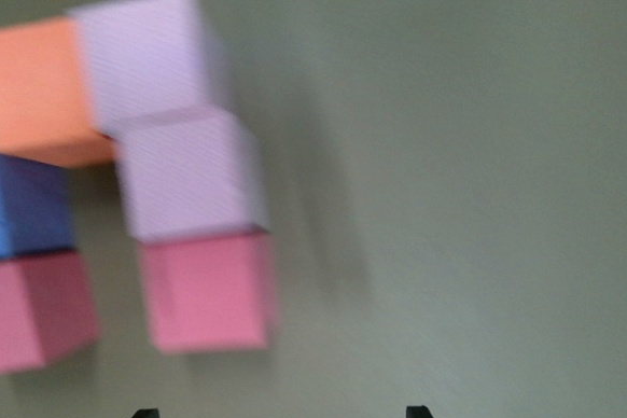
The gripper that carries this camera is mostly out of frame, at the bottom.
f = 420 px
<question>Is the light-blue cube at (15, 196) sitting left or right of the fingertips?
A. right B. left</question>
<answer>B. left</answer>
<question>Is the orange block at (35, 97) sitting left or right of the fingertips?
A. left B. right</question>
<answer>A. left</answer>
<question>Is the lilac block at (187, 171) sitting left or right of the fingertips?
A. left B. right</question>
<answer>A. left</answer>
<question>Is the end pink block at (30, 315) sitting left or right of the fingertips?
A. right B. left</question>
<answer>B. left</answer>
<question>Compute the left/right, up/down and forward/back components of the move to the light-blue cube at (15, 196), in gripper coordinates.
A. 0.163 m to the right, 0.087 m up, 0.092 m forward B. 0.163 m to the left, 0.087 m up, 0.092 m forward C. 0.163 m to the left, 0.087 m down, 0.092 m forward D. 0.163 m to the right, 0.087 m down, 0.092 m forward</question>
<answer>B. 0.163 m to the left, 0.087 m up, 0.092 m forward</answer>
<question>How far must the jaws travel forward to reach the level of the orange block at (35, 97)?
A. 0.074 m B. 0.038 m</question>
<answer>A. 0.074 m</answer>
